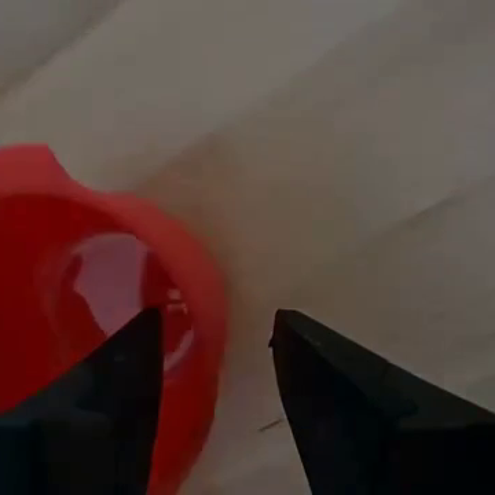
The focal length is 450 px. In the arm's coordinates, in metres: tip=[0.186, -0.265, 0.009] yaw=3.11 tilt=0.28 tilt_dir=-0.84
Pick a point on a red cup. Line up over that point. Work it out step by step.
Red cup: at (50, 256)
Going straight down, the gripper lands at: (226, 322)
Gap right in the picture ~ -0.052 m
Gap up in the picture ~ 0.014 m
Picture right, in the arm's axes = (cos(yaw), sin(yaw)) = (cos(3.11), sin(3.11)) = (-1.000, 0.032)
Picture up, in the arm's axes = (-sin(yaw), cos(yaw)) = (-0.032, -1.000)
Move = gap right * picture right + gap up * picture up = -0.052 * (-1.000, 0.032) + 0.014 * (-0.032, -1.000) = (0.052, -0.016) m
Target = tip + move = (0.186, -0.265) + (0.052, -0.016) = (0.238, -0.281) m
Length of the move = sqrt(0.052**2 + (-0.016)**2) = 0.054 m
Lined up before moving (within 0.02 m)? 0.054 >= 0.02, so no
